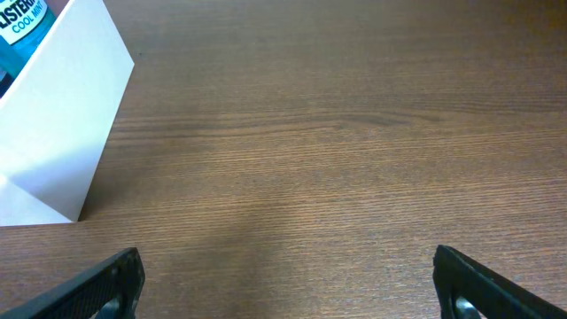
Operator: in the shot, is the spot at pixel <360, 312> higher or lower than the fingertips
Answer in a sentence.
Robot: In the shot, the spot at pixel <360, 312> appears lower than the fingertips.
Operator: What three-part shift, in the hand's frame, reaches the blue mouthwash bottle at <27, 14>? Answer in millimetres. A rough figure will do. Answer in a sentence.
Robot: The displacement from the fingertips to the blue mouthwash bottle at <27, 14> in the end-effector frame is 204 mm left, 81 mm up and 182 mm forward.
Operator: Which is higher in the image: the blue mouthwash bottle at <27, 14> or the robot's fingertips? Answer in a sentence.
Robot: The blue mouthwash bottle at <27, 14> is higher in the image.
